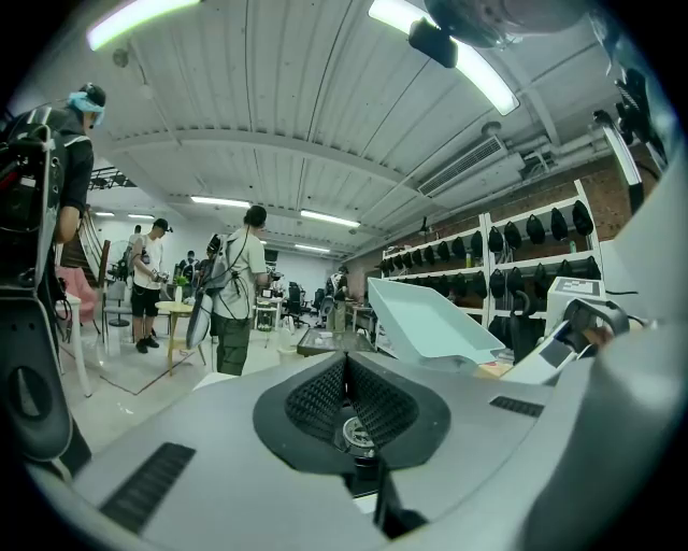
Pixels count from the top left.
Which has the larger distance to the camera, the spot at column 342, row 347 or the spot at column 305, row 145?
the spot at column 305, row 145
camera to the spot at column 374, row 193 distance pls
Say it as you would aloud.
two hundred ninety-six centimetres
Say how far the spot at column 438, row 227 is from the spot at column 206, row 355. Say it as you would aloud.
four hundred forty-eight centimetres
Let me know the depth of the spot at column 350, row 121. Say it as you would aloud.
one hundred fifty centimetres
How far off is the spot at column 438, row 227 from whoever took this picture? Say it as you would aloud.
two hundred eighty-seven centimetres
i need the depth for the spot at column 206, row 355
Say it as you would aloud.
one hundred seventy-six centimetres
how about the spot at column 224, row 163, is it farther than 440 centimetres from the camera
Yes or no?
no
